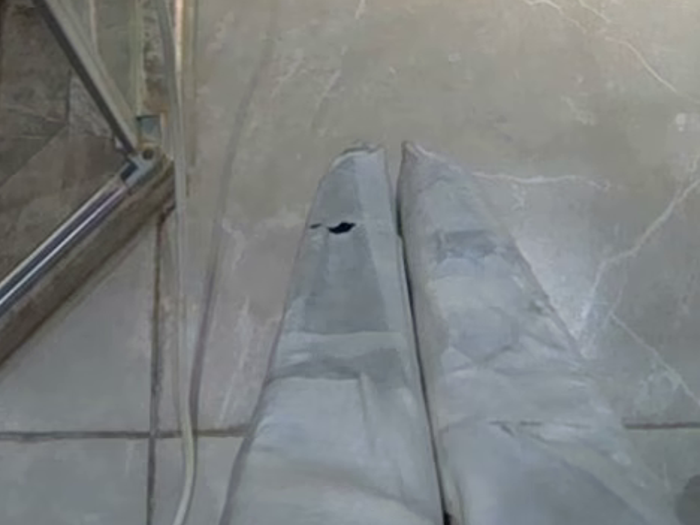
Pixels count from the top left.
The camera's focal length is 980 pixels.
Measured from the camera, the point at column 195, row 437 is 592 millimetres away.
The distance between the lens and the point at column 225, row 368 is 601 millimetres.
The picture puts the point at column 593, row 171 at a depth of 617 millimetres.
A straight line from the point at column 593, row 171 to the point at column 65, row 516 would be 390 millimetres long.
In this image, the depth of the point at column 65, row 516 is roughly 579 millimetres.
